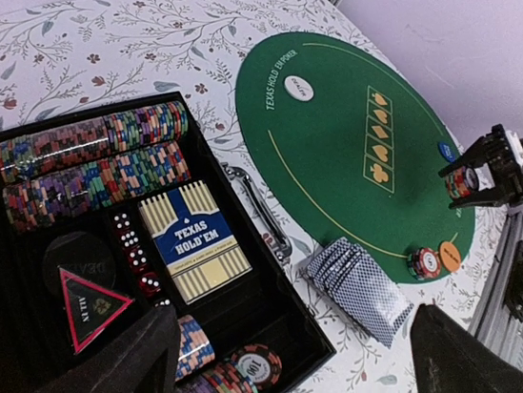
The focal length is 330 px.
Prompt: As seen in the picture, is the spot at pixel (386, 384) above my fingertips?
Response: no

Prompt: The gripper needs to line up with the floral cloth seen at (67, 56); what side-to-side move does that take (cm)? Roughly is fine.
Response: 27 centimeters left

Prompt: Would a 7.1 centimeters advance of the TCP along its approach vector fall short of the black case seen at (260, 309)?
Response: yes

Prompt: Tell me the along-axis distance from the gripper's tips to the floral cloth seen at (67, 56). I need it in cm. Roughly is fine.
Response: 27 centimeters

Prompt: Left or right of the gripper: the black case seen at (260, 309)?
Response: left

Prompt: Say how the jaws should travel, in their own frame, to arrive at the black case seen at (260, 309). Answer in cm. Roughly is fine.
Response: 3 centimeters left / 14 centimeters down / 12 centimeters forward

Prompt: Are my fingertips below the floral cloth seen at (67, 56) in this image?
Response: yes

